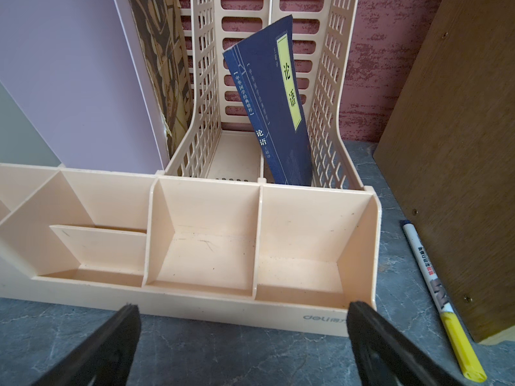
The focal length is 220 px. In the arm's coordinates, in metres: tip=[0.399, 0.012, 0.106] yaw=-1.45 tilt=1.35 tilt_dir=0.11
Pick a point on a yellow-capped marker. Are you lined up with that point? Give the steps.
Yellow-capped marker: pixel (439, 301)
Going straight down, the gripper lands at: (240, 377)
Error right in the picture ≈ 0.172 m
Error up in the picture ≈ 0.047 m
Picture right, in the arm's axes = (cos(yaw), sin(yaw)) = (cos(-1.45), sin(-1.45)) = (0.121, -0.993)
Picture up, in the arm's axes = (-sin(yaw), cos(yaw)) = (0.993, 0.121)
Move = error right × picture right + error up × picture up = 0.172 × (0.121, -0.993) + 0.047 × (0.993, 0.121) = (0.067, -0.165) m
New position = tip + move = (0.399, 0.012) + (0.067, -0.165) = (0.466, -0.153) m
Distance to move = √(0.067² + (-0.165)²) = 0.178 m
Lined up (within 0.02 m)? 0.178 ≥ 0.02, so no
